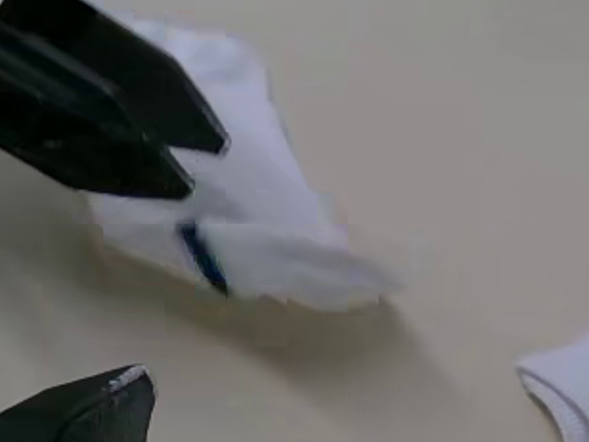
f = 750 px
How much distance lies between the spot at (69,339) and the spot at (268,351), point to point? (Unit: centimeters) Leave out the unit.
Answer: 5.9
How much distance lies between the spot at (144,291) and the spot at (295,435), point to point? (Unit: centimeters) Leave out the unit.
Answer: 7.0
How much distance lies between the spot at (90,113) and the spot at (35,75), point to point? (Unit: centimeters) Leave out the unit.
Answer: 1.5
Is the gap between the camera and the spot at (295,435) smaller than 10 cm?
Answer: No
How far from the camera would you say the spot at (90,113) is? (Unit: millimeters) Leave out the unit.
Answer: 181
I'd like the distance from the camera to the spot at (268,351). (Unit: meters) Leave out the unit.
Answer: 0.228
